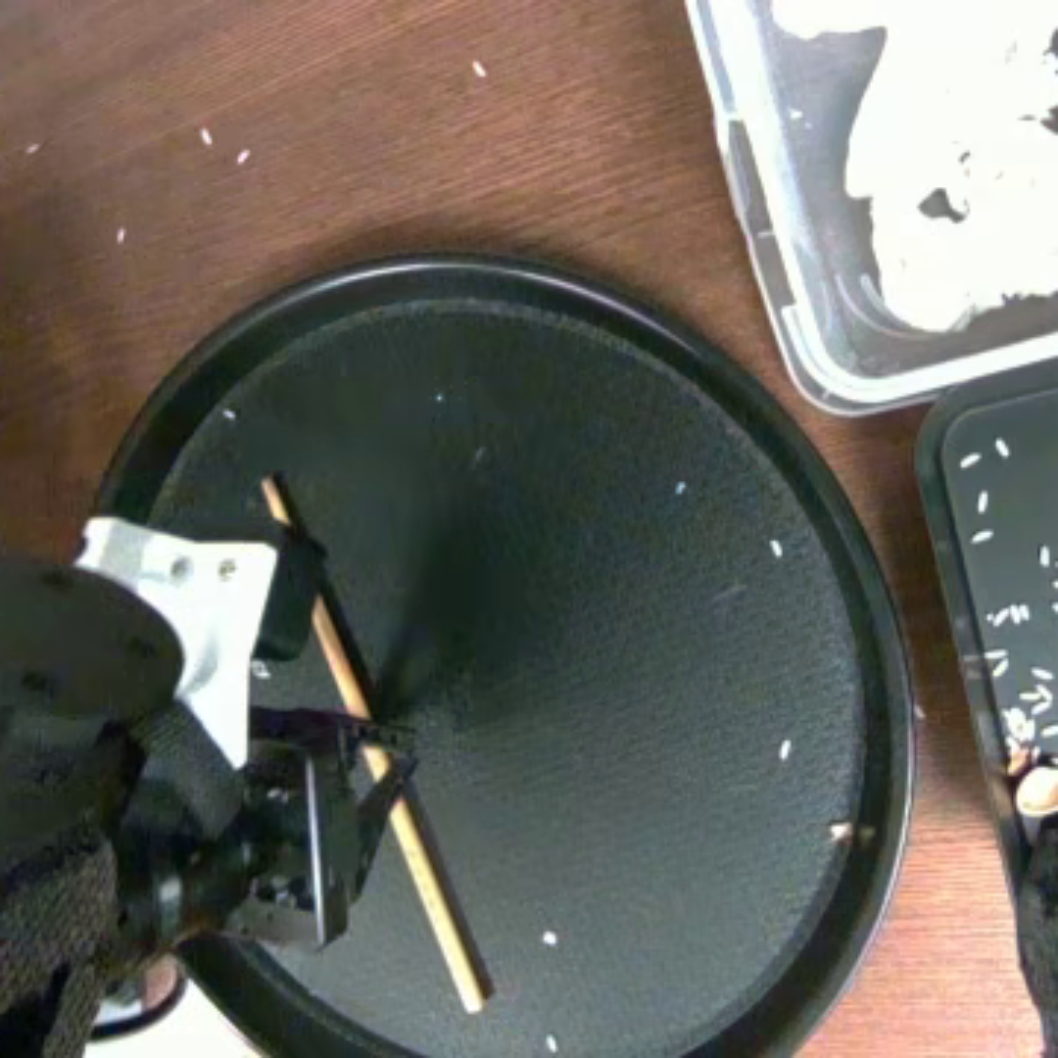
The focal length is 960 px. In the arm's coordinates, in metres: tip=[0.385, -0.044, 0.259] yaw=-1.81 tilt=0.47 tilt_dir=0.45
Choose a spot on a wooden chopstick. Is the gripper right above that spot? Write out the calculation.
Wooden chopstick: pixel (442, 915)
Spot straight below the gripper: (791, 576)
Gap right in the picture ≈ -0.142 m
Gap up in the picture ≈ -0.150 m
Picture right, in the arm's axes = (cos(yaw), sin(yaw)) = (cos(-1.81), sin(-1.81)) = (-0.237, -0.972)
Picture up, in the arm's axes = (-sin(yaw), cos(yaw)) = (0.972, -0.237)
Move = gap right * picture right + gap up * picture up = -0.142 * (-0.237, -0.972) + (-0.150) * (0.972, -0.237) = (-0.112, 0.174) m
Target = tip + move = (0.385, -0.044) + (-0.112, 0.174) = (0.273, 0.130) m
Length of the move = sqrt((-0.112)^2 + 0.174^2) = 0.207 m
Lined up (within 0.02 m)? 0.207 >= 0.02, so no
